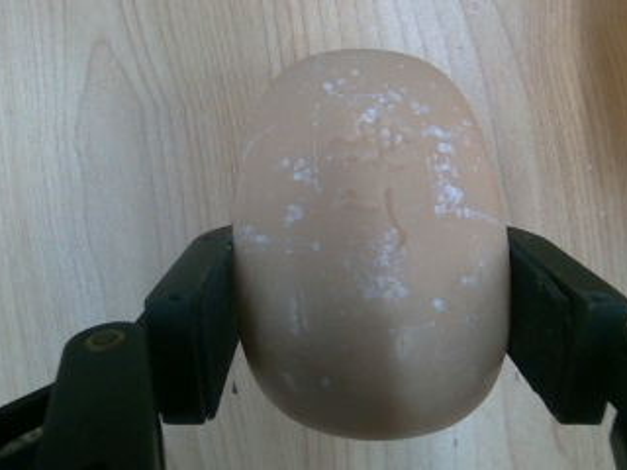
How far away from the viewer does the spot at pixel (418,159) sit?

0.075 m

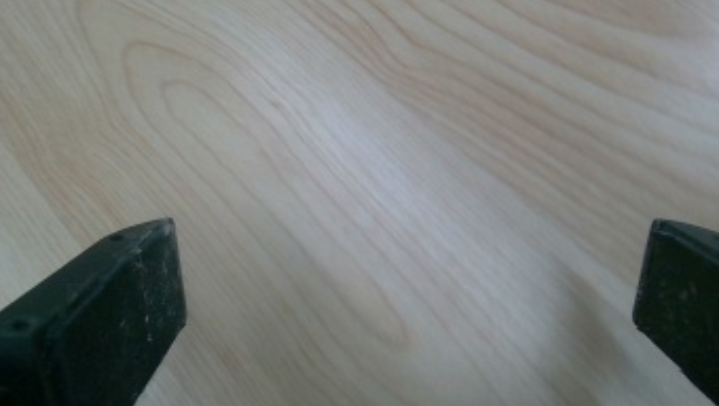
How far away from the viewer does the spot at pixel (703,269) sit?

0.072 m

